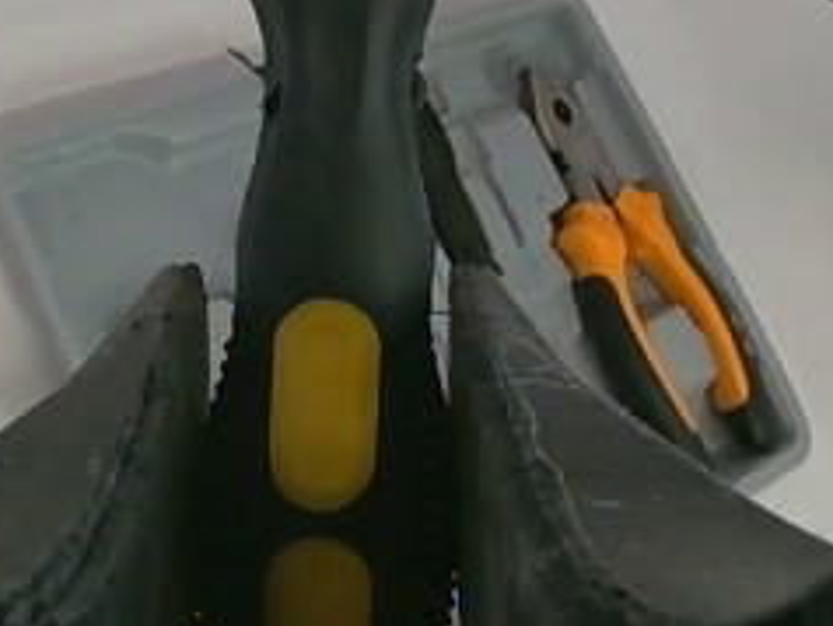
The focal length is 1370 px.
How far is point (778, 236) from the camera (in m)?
0.563
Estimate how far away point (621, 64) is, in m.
0.560
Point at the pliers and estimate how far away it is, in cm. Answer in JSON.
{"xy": [607, 232], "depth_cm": 48.8}
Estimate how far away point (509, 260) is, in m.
0.475
